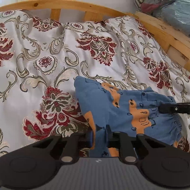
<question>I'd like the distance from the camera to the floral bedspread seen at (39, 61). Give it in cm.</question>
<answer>23.9cm</answer>
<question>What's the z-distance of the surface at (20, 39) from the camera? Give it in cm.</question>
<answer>22.5cm</answer>
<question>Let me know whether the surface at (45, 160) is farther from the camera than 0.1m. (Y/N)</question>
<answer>N</answer>
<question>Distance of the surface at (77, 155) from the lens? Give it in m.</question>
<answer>0.060m</answer>
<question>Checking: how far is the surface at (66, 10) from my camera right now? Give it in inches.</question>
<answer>15.9in</answer>
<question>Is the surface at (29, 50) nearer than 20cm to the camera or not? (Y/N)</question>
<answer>N</answer>
